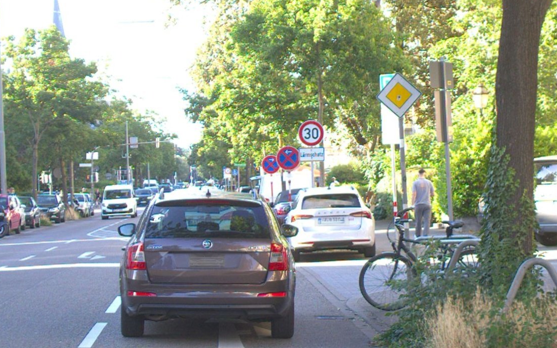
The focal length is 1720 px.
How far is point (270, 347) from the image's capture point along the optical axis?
1617cm

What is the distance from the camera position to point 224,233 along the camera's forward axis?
15892 millimetres

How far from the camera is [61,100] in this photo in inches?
3042

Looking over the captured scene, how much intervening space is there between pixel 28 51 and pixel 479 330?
6535 cm

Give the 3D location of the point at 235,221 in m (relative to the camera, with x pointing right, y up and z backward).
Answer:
(-0.41, -0.44, -16.13)

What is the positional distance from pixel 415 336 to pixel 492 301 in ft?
6.31

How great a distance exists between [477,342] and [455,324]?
35 cm

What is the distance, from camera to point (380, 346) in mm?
16485

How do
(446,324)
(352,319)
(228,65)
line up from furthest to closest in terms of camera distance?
(228,65) > (352,319) > (446,324)

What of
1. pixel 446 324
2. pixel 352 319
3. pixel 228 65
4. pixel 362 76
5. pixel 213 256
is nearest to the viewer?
pixel 446 324

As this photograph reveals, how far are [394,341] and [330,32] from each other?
70.8 ft

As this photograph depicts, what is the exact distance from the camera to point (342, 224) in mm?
33923

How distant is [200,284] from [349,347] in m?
1.60

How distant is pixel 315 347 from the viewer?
16.3 meters

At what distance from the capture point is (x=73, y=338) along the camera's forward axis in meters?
17.0

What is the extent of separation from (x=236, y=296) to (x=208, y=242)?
56 centimetres

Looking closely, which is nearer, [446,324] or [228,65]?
[446,324]

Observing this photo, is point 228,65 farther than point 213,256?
Yes

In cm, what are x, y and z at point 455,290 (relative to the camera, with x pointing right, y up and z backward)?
(157, -104, -1533)

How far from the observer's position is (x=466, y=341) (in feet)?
45.7

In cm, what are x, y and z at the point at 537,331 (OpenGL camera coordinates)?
(204, -123, -1353)

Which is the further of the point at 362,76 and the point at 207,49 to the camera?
the point at 207,49

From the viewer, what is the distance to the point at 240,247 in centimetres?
1596
